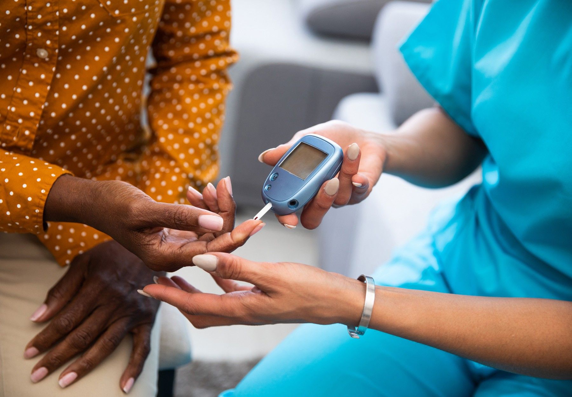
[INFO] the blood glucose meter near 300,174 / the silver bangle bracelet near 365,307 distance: 0.132 m
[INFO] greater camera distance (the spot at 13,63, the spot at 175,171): The spot at 175,171
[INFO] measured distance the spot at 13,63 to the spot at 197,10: 0.212 m
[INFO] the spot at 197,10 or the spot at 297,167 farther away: The spot at 197,10
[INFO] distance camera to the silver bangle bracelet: 0.685 m
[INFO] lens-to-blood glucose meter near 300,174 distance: 0.717 m
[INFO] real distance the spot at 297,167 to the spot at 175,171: 0.180 m
